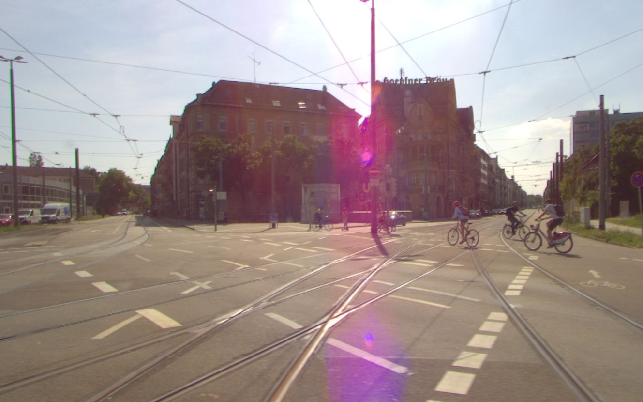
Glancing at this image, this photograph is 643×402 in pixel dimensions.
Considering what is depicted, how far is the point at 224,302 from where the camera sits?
313 inches

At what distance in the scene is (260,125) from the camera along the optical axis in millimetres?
69655

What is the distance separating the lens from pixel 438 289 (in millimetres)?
8694

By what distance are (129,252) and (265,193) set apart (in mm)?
46153

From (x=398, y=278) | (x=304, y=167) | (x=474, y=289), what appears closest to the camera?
(x=474, y=289)

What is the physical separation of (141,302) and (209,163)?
51.2 meters

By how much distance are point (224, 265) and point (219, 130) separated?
56.4 metres

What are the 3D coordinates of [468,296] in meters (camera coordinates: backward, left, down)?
(-8.04, -2.56, 1.60)

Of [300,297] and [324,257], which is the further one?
[324,257]

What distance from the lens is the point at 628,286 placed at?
884 cm

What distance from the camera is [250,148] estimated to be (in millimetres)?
61719

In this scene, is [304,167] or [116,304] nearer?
[116,304]

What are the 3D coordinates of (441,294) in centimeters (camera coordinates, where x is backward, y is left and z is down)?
(-820, -212, 158)

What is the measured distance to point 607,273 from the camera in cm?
1091

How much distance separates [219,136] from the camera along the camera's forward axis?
67.5 meters

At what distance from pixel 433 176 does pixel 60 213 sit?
53817 mm

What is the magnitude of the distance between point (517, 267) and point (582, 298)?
4.20 meters

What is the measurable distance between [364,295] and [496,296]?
92.4 inches

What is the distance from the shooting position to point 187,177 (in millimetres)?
77399

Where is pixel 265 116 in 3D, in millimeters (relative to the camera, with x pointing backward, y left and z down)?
(-69951, 7852, -11683)

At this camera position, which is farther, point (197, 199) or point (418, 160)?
point (418, 160)

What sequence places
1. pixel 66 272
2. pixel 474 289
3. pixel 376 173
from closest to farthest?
1. pixel 474 289
2. pixel 66 272
3. pixel 376 173

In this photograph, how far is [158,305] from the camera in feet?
26.2
